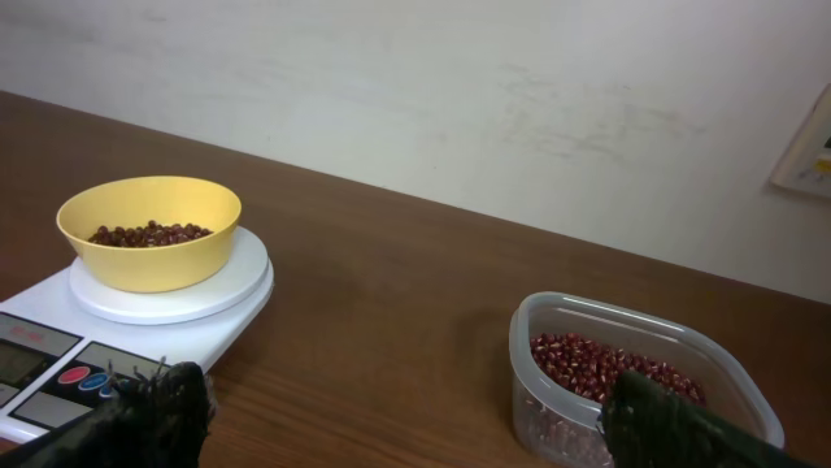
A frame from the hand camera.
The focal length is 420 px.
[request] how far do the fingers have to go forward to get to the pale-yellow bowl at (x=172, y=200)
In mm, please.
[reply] roughly 272 millimeters
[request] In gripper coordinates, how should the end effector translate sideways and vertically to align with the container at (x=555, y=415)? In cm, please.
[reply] 8.3 centimeters to the right; 12.8 centimeters down
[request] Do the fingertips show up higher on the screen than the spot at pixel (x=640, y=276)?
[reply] no
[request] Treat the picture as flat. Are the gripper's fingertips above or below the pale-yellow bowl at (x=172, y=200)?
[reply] below
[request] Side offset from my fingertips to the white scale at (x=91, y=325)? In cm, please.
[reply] 22.1 centimeters to the left
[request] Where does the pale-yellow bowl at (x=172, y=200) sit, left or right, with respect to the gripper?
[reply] left
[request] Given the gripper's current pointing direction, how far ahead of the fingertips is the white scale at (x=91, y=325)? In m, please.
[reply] roughly 0.161 meters
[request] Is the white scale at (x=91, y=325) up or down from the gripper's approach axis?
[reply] down
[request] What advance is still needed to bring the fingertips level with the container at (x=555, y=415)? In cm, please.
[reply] roughly 10.8 centimeters
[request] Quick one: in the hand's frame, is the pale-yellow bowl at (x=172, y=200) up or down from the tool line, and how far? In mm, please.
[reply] 55 millimeters down
